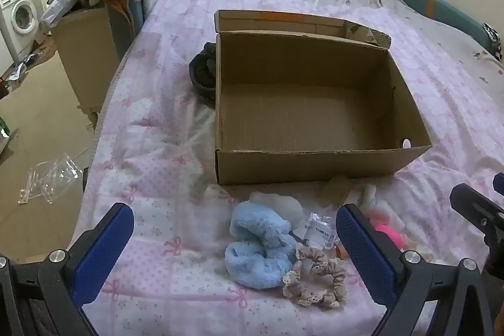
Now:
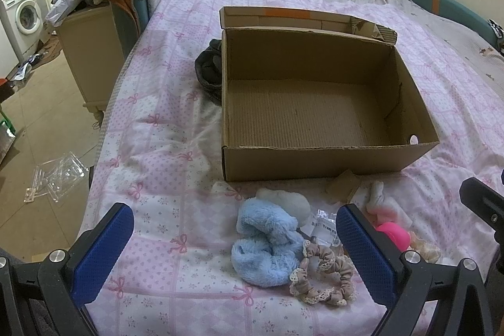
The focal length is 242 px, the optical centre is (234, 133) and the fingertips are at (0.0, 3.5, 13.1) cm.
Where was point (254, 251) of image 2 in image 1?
[247, 254]
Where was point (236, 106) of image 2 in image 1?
[230, 110]
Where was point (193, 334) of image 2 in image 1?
out of view
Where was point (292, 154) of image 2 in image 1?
[285, 158]
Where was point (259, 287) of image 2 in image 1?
[252, 290]
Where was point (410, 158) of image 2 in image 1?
[402, 161]
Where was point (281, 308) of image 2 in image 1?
[275, 310]
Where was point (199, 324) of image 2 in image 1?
[194, 326]
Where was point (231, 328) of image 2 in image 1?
[225, 330]
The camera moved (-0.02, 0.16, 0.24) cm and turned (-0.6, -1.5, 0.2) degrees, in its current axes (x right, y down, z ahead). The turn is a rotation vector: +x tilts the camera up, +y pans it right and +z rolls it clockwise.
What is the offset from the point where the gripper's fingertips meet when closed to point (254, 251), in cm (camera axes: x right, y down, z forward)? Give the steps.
Same point in image 1: (247, 254)
Lens distortion: too large to triangulate
Depth ≈ 21.3 cm
Right of the camera ≈ 1.9 cm
Down from the camera ≈ 11.4 cm
From the fingertips = (right, down, depth) - fingertips = (1.9, 11.4, 21.3) - (0.0, 3.5, 13.1) = (1.9, 7.9, 8.2) cm
Would closing now pinch that exact spot? no
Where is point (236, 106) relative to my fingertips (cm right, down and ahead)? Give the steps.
Same point in image 1: (230, 110)
Lens distortion: small
With the camera's turn undone = (230, 110) rotated by (0.6, 1.5, -0.2) degrees = (236, 107)
Parallax in y = 107 - 106 = 1 px, too small to triangulate
Depth ≈ 36.8 cm
Right of the camera = (x - centre x) · depth / focal length = (236 - 234) · 36.8 / 242 = 0.3 cm
Down from the camera = (y - centre y) · depth / focal length = (106 - 133) · 36.8 / 242 = -4.1 cm
From the fingertips = (right, down, depth) - fingertips = (0.3, -4.1, 36.8) - (0.0, 3.5, 13.1) = (0.3, -7.6, 23.7) cm
Would closing now pinch that exact spot? no
